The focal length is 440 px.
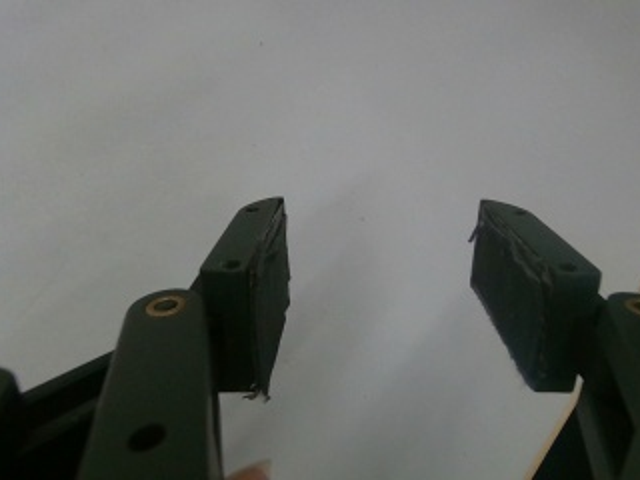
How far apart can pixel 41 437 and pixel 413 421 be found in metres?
0.108

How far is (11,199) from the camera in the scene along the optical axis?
148mm

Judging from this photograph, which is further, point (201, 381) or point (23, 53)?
point (23, 53)

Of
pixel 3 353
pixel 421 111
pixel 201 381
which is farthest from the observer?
pixel 421 111

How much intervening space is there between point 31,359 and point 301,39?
0.496 feet

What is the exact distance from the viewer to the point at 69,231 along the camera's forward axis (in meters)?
0.147

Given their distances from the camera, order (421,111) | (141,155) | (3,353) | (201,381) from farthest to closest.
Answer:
(421,111)
(141,155)
(3,353)
(201,381)

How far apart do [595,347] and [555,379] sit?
1.1cm

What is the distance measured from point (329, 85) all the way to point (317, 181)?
44 millimetres

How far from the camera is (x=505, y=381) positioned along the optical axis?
0.150 m

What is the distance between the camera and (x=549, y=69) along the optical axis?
19.9 centimetres

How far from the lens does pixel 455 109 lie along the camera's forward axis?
7.25 inches

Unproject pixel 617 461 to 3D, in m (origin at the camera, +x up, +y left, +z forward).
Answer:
(-0.031, -0.042, 0.058)

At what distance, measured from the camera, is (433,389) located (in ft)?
0.479

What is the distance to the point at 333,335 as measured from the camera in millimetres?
147

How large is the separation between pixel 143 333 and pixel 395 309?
9.9 cm

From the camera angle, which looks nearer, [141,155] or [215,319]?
[215,319]

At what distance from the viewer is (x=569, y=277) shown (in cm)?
7.1

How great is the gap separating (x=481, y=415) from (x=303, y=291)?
7.5 centimetres

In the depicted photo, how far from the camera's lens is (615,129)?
19.4cm

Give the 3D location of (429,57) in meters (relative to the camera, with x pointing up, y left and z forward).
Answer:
(0.082, -0.049, 0.191)

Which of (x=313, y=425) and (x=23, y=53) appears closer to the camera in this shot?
(x=313, y=425)

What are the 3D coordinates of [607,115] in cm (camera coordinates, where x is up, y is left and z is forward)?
(6.0, -13.7, 19.6)
